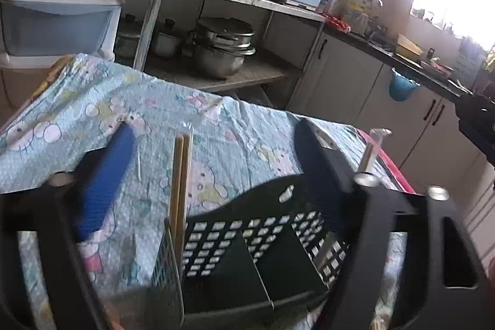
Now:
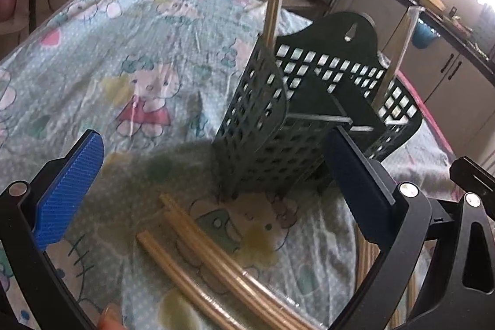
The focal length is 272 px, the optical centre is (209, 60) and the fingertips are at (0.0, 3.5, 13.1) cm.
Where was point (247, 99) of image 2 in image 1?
[162, 274]
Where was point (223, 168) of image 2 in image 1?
[156, 316]
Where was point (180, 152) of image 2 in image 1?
[111, 302]
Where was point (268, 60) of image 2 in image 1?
[173, 254]
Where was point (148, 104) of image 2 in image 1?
[81, 251]
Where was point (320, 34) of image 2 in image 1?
[247, 203]
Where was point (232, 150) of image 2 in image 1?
[158, 309]
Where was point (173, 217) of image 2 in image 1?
out of view
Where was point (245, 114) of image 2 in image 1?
[162, 287]
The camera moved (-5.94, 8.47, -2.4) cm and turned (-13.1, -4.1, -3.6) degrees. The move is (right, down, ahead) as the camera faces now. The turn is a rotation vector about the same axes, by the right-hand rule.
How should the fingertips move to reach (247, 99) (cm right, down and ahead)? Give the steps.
Same point in image 1: (162, 274)
Lens distortion: too large to triangulate
Depth ≈ 20.7 cm
Right of the camera = (x − centre x) × depth / focal length = (247 − 209) × 20.7 / 272 = 2.9 cm
Down from the camera = (y − centre y) × depth / focal length = (99 − 60) × 20.7 / 272 = 3.0 cm
From the fingertips = (right, down, depth) − fingertips = (2.9, 3.0, 20.7) − (0.0, 3.5, 13.1) = (2.9, -0.5, 7.6) cm
Would the fingertips close on that exact spot? no
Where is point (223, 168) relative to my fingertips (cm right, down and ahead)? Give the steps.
Same point in image 1: (156, 316)
Lens distortion: too large to triangulate
Depth ≈ 22.0 cm
Right of the camera ≈ 1.2 cm
Down from the camera ≈ 9.2 cm
From the fingertips = (right, down, depth) − fingertips = (1.2, 9.2, 22.0) − (0.0, 3.5, 13.1) = (1.2, 5.7, 8.9) cm
Would the fingertips close on that exact spot? no
